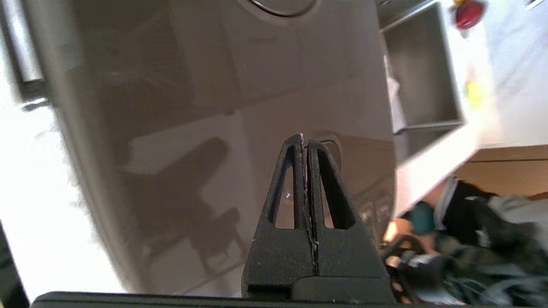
Check if the point at <495, 19> is closer to camera than the point at <430, 158>. -> no
In this picture, how far from the camera is the point at <501, 18>? (in centimeters) No need to be exact. Say it as you would aloud. -> eighty-four centimetres
What is the Euclidean distance between the point at <495, 19> and the point at <516, 84>? (in centimeters) No need to be exact. Say it as you would aloud. -> twenty-one centimetres
Find the distance between the point at <516, 84> and the camera. (in centimeters) No need to be exact. Say it as you would aloud. -> eighty-seven centimetres
How far is the point at <536, 41> from me, looking through this camera? (in centimeters) No need to be exact. Say it as you would aloud. -> eighty-one centimetres
Is distance camera to the point at <532, 98> smaller than 50 centimetres? -> no
Need depth of the point at <516, 52> from the camera. (in centimeters) No need to be exact. Say it as you would aloud. -> eighty-four centimetres
